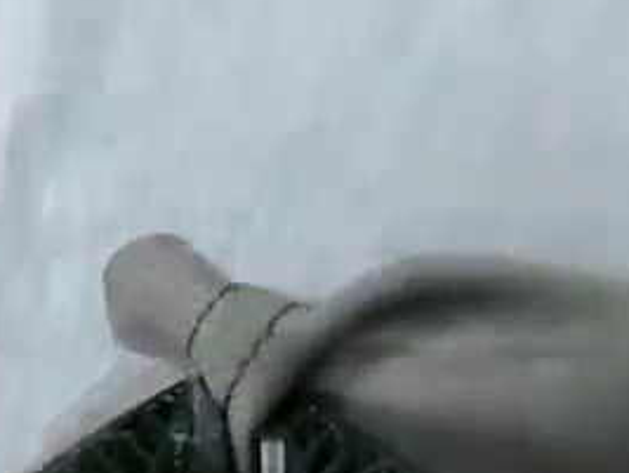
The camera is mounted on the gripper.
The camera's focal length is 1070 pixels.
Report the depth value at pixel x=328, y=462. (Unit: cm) 11.7
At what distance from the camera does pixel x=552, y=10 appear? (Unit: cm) 37.4
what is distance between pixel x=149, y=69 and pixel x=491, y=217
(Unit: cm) 12.2
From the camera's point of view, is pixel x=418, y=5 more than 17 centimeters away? Yes.
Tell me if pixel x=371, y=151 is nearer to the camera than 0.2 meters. No.
